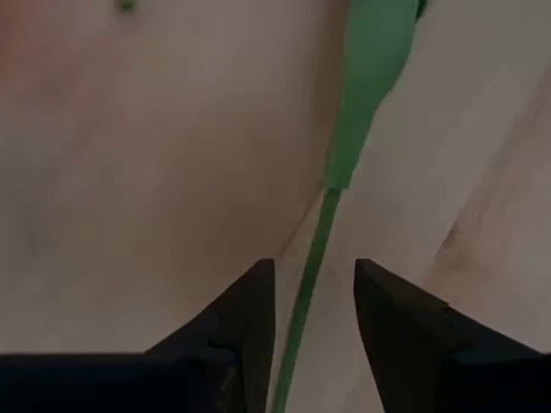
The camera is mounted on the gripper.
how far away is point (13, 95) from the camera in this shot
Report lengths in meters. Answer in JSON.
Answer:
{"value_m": 0.101}
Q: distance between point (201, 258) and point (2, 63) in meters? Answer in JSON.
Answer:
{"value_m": 0.075}
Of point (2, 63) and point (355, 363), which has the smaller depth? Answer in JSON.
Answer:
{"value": "point (2, 63)"}
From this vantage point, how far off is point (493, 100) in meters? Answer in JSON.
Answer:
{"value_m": 0.119}
